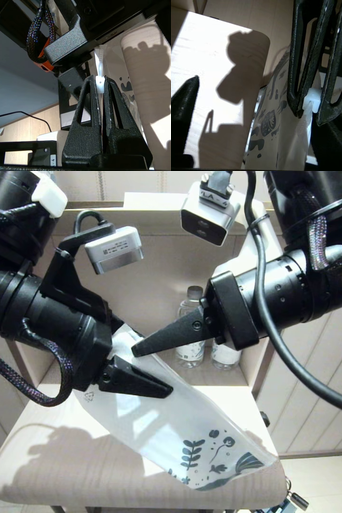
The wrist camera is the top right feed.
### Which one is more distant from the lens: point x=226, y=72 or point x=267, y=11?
Point x=267, y=11 is farther.

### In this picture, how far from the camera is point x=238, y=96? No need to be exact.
Estimated at 313 mm.

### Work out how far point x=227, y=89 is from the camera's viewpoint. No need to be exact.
About 311 mm from the camera.

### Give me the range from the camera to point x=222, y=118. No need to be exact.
Close to 294 mm.

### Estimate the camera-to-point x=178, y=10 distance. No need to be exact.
Around 331 mm.

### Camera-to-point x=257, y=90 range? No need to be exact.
That's 327 mm.

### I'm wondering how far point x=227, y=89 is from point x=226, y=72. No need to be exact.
approx 36 mm

